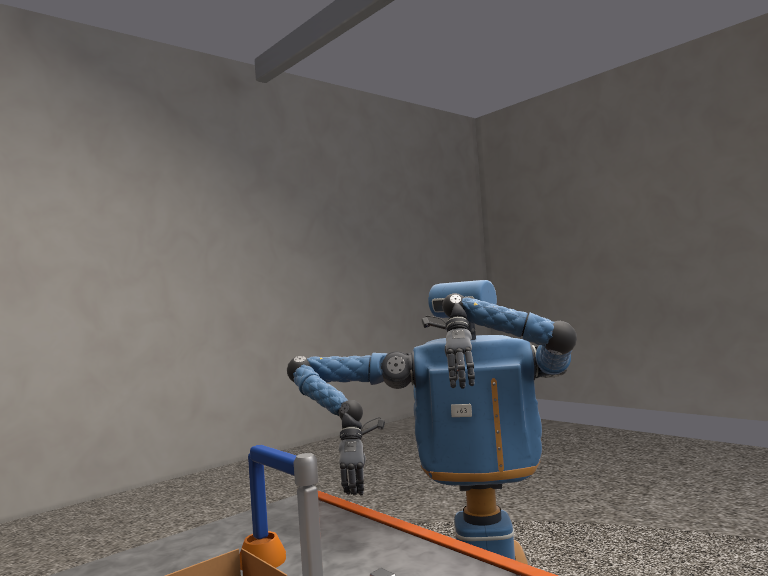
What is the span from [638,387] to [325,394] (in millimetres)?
5918

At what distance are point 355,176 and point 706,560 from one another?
16.700 ft

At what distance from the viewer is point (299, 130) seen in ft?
20.707

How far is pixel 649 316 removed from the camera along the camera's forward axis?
259.02 inches

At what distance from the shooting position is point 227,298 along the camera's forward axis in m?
5.634

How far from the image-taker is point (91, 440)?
15.622ft

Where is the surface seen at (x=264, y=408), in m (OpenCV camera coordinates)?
(-1.208, 1.219, 5.828)

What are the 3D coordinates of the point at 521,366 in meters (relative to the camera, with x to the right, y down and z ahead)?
(0.442, 0.252, 1.853)

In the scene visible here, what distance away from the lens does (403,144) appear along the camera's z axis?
7353mm

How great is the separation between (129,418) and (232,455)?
106.7 centimetres

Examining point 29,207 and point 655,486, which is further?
point 29,207

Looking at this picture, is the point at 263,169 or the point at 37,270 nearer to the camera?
the point at 37,270

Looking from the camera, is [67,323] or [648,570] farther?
[67,323]

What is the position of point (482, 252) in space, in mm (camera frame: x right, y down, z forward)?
(1414, -510, 8272)

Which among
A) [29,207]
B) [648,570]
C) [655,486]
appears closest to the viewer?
[648,570]

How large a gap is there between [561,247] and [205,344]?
453.3 cm

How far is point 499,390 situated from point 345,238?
16.296 ft

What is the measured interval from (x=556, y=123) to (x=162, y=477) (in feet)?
19.909

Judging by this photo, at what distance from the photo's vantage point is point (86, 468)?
472.5 cm

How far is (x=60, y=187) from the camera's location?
4.722 meters

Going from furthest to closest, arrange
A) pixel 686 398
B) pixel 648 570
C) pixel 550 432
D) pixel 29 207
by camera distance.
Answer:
1. pixel 686 398
2. pixel 550 432
3. pixel 29 207
4. pixel 648 570

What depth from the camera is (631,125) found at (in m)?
6.648

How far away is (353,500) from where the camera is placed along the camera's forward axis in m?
4.292
